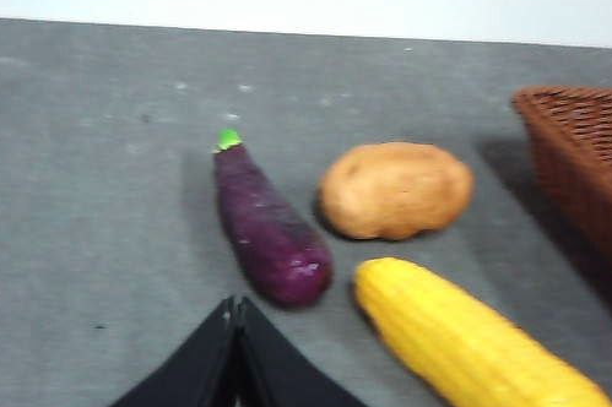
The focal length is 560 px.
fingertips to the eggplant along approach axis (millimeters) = 138
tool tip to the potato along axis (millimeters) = 198
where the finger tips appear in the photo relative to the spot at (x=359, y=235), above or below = below
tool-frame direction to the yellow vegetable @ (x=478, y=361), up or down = down
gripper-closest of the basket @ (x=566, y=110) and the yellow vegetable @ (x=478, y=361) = yellow vegetable
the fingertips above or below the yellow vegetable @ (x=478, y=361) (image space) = above
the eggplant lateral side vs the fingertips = right
